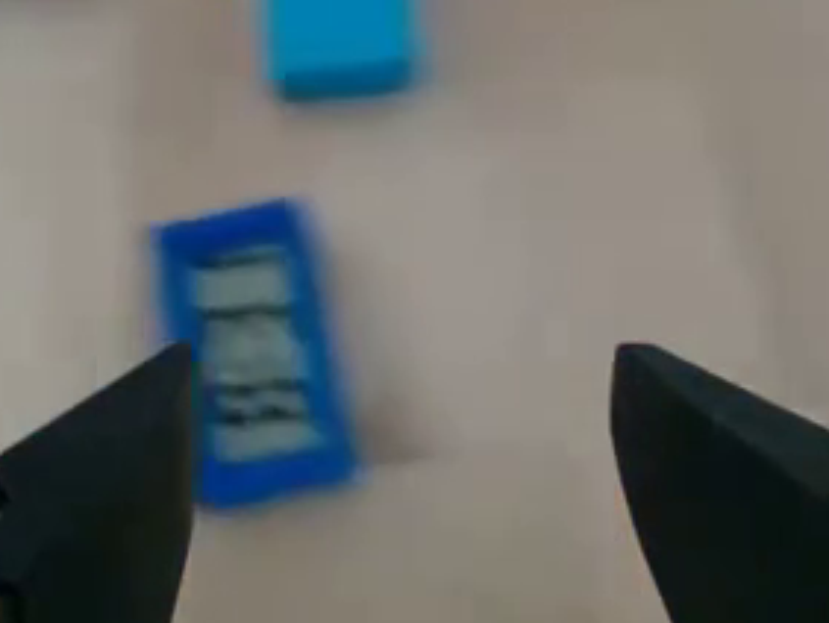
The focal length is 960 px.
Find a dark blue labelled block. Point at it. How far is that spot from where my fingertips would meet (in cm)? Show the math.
Where the fingertips would meet: pixel (420, 386), depth ≈ 10.9 cm
Dark blue labelled block: pixel (257, 351), depth ≈ 20.2 cm
Forward = object depth - fingertip depth = 20.2 - 10.9 = 9.3 cm
Right of the fingertips ≈ -2.5 cm
Down from the fingertips ≈ 0.8 cm
Total distance = sqrt(forward^2 + right^2 + down^2) = sqrt(9.3^2 + (-2.5)^2 + 0.8^2) = 9.7 cm
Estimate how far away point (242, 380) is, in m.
0.201
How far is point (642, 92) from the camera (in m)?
0.229
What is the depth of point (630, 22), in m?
0.237
